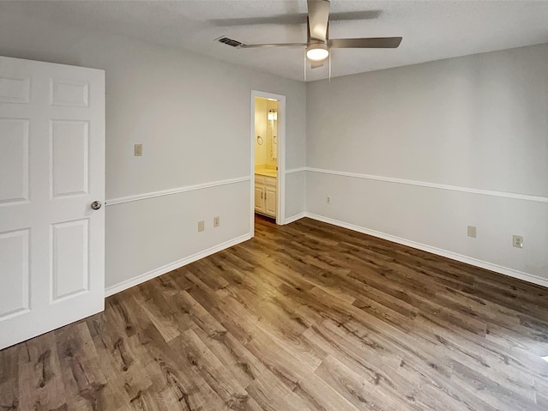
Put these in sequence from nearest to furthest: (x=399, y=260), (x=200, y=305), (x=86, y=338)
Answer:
(x=86, y=338) → (x=200, y=305) → (x=399, y=260)

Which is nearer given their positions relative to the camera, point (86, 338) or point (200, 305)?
point (86, 338)

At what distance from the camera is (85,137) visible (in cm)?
224

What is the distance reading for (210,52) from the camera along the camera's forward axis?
3118mm

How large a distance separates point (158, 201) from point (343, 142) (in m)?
2.89

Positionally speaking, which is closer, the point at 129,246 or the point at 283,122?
the point at 129,246

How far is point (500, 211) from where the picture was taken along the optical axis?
3170 mm

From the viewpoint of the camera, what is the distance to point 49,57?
2.21 meters

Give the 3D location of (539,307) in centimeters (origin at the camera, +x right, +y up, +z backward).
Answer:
(234, -90, -257)

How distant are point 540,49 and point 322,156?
9.18 feet

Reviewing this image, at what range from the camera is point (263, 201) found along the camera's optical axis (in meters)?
5.20

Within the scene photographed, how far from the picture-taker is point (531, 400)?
5.43ft

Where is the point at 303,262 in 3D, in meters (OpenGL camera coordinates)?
(0.35, -0.67, -3.47)

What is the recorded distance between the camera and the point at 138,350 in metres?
2.02

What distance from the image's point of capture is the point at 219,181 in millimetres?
3647

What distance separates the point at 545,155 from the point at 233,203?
339 cm

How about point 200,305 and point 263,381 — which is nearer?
point 263,381

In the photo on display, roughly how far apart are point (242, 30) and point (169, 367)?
8.65 feet

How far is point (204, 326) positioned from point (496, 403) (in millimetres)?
1911

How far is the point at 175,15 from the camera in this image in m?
2.22

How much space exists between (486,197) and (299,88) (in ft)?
10.1

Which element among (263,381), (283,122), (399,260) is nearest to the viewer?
(263,381)

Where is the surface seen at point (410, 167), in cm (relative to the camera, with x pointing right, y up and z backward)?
(180, 50, -386)
